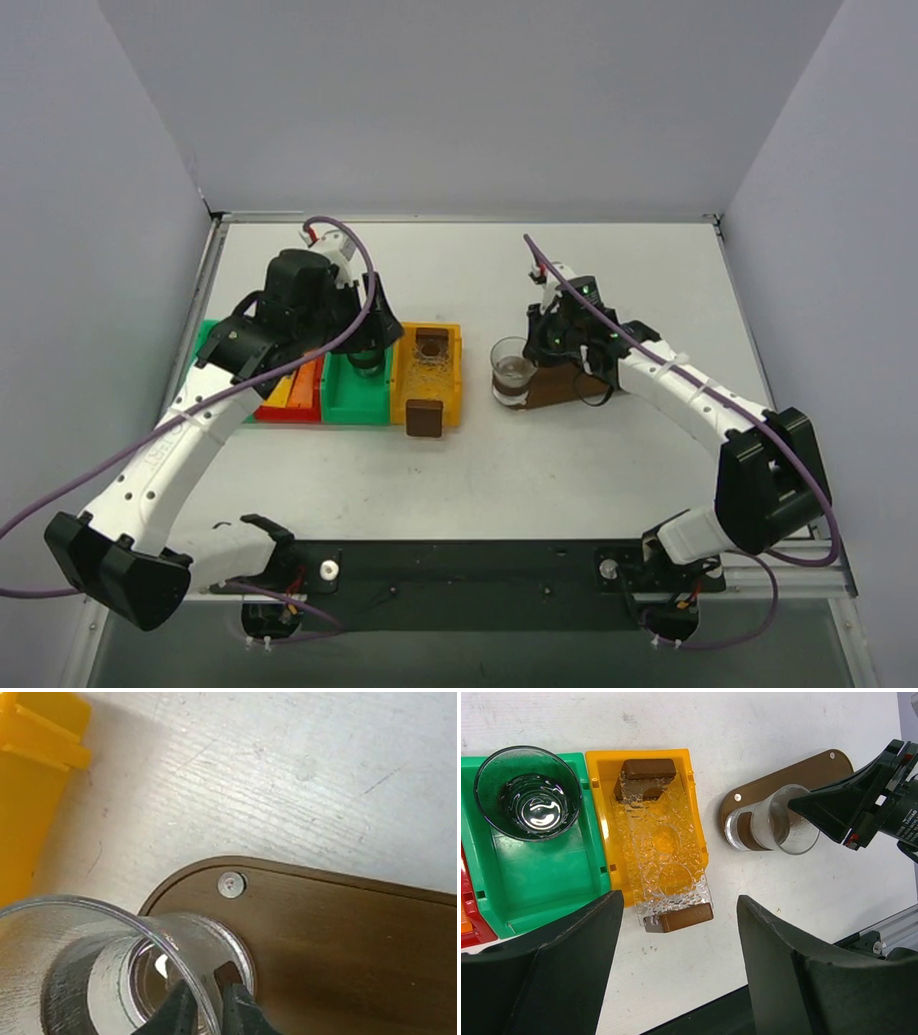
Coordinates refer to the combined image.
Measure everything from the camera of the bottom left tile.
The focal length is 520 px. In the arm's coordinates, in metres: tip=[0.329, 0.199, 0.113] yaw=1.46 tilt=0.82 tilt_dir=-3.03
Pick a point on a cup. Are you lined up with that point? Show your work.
Cup: at (12, 998)
Where the gripper would land if it went straight down: (254, 960)
Offset right in the picture: about -0.064 m
Offset up in the picture: about -0.004 m
Picture right, in the arm's axes = (cos(yaw), sin(yaw)) = (cos(1.46), sin(1.46)) = (0.111, 0.994)
Picture up, in the arm's axes = (-sin(yaw), cos(yaw)) = (-0.994, 0.111)
Move = offset right * picture right + offset up * picture up = -0.064 * (0.111, 0.994) + (-0.004) * (-0.994, 0.111) = (-0.003, -0.064) m
Target = tip + move = (0.329, 0.199) + (-0.003, -0.064) = (0.326, 0.135) m
Distance to move = sqrt((-0.003)^2 + (-0.064)^2) = 0.064 m
Lined up (within 0.02 m)? 0.064 >= 0.02, so no
